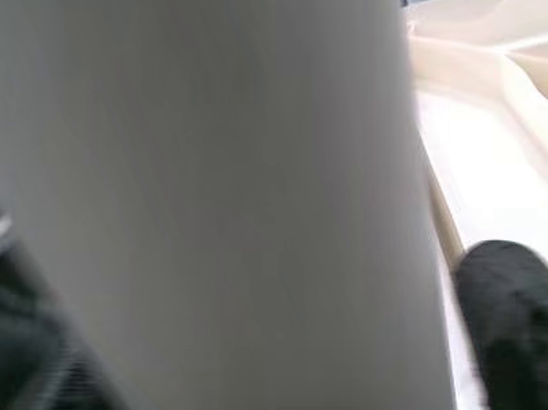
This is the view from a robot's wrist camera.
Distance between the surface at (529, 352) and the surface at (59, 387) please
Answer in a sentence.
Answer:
The surface at (529, 352) and the surface at (59, 387) are 56mm apart.
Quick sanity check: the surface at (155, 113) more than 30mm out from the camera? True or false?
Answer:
true
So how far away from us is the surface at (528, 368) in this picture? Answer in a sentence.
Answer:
The estimated depth of the surface at (528, 368) from the camera is 66mm.
